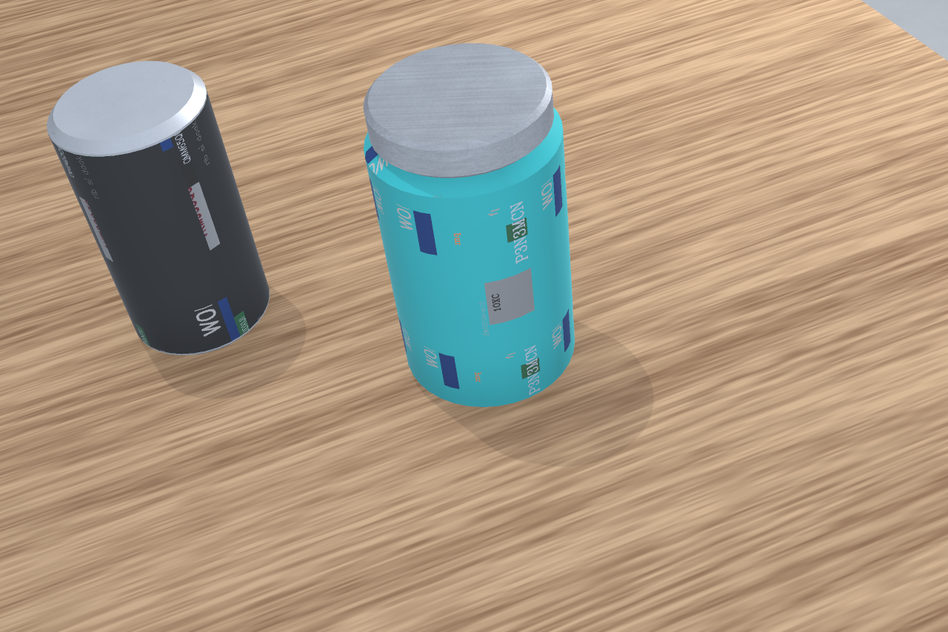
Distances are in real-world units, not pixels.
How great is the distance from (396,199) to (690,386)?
0.516 feet

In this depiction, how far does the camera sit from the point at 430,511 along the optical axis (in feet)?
1.439

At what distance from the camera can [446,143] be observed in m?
0.379

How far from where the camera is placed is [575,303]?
1.692ft

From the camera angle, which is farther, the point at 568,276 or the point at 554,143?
the point at 568,276

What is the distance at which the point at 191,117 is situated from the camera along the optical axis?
0.444 m

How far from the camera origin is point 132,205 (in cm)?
45.0

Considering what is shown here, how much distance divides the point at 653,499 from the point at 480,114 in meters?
0.164

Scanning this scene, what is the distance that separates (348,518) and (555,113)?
17.8 centimetres

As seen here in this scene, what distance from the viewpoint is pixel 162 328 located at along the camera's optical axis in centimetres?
50.1

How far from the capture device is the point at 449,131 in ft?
1.261

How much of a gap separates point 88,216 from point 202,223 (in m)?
0.048

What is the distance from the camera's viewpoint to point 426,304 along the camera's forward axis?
433 mm

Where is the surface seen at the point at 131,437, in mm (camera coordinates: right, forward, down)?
(-150, 483, 53)

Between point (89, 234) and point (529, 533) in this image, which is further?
point (89, 234)

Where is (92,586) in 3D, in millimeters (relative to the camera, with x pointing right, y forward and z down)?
(-148, 430, 105)

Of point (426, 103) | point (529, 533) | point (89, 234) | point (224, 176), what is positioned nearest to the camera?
point (426, 103)

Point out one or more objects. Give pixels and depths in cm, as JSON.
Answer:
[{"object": "jar", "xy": [474, 220], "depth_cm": 39.7}]
